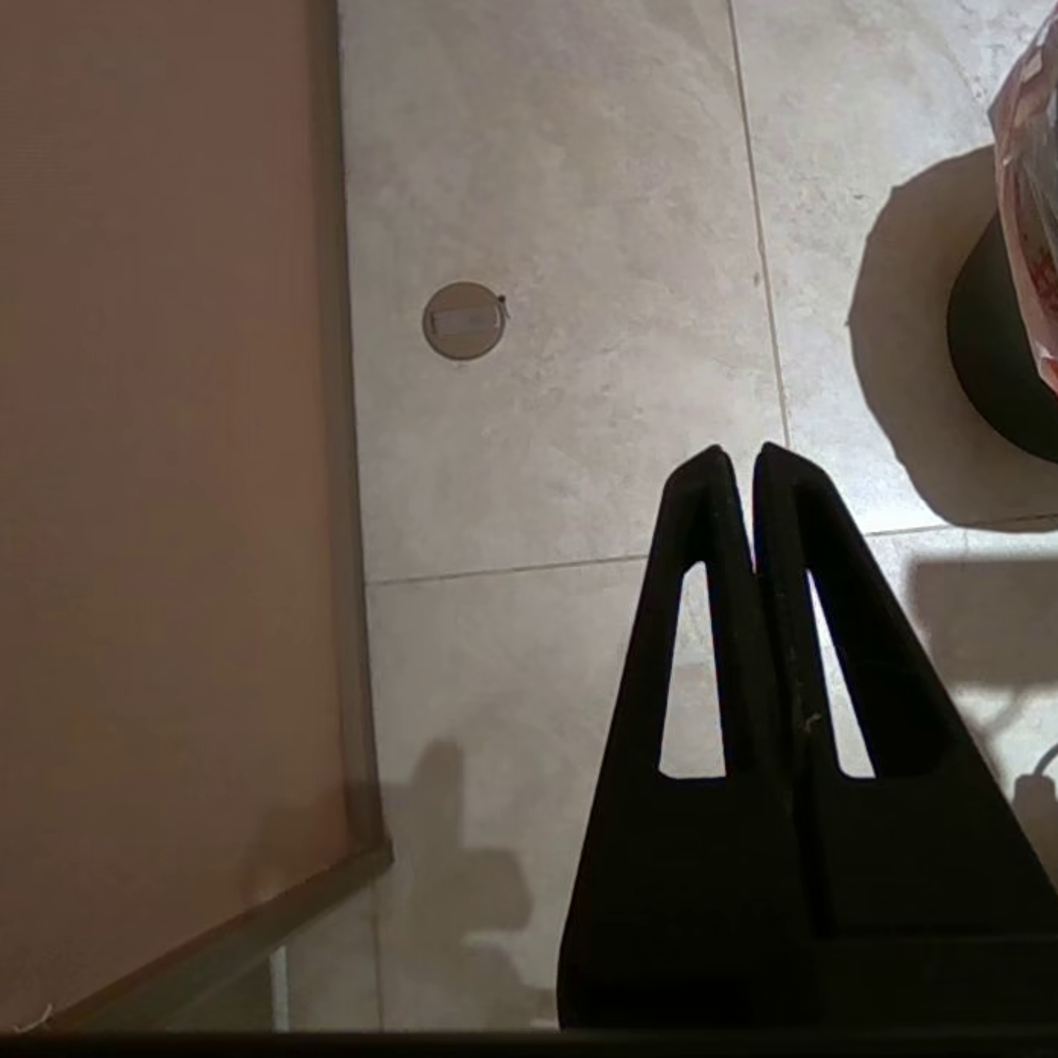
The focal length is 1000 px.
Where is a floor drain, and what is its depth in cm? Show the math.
Location: (465, 315)
Opposite edges: (423, 321), (505, 321)
Size in the image = 505 - 423 = 82 px
Actual size: about 6.0 cm
Distance = focal length * actual size / size in the image = 1000 * 6.0 / 82 = 73.2 cm
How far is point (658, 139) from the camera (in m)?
0.747
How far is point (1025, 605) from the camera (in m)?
0.684
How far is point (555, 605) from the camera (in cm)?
68.6
